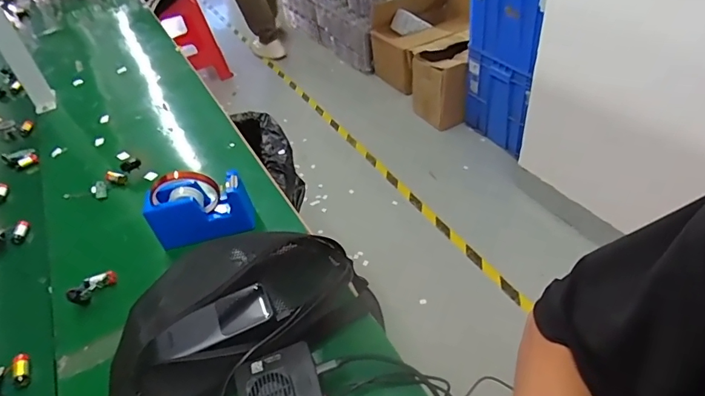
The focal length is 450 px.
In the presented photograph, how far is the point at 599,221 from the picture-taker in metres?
1.51

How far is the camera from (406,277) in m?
1.45

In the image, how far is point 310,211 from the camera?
1.70 m

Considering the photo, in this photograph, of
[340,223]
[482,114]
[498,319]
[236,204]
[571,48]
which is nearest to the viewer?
[236,204]

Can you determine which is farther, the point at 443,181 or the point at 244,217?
the point at 443,181

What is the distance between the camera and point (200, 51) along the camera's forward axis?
8.905 ft

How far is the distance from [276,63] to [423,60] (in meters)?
1.14

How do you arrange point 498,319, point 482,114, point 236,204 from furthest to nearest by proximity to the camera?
point 482,114, point 498,319, point 236,204

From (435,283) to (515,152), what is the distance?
2.426 ft

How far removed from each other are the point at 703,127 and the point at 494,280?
669 mm

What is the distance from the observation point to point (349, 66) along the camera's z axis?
8.234 ft

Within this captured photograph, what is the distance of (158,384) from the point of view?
0.45m

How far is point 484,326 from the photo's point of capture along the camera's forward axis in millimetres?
1258

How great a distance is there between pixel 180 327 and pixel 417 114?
1.86 meters

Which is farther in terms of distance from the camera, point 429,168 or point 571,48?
point 429,168

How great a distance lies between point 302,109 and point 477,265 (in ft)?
3.88

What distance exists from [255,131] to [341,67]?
150.0cm

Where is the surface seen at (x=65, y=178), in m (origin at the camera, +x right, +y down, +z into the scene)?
(-0.529, -0.035, 0.835)

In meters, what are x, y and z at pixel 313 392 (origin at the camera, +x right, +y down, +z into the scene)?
(-0.037, 0.183, 0.427)

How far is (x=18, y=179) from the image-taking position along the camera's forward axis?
84.7 centimetres

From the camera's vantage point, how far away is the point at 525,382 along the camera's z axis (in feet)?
1.09

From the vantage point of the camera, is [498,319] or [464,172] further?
[464,172]

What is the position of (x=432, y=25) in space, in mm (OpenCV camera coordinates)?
(398, -861, 2268)
